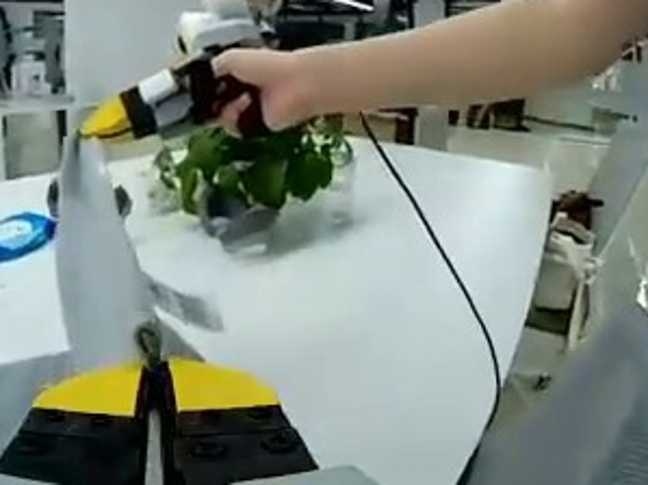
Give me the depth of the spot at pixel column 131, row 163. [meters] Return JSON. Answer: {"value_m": 1.276}
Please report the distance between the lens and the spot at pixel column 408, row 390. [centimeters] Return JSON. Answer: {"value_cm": 49.1}
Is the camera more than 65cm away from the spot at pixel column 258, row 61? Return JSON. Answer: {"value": false}
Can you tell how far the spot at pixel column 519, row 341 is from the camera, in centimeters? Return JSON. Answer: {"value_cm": 59.3}
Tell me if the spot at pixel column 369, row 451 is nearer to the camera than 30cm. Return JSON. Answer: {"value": false}
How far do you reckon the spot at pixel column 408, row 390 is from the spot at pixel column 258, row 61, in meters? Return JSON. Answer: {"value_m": 0.374}
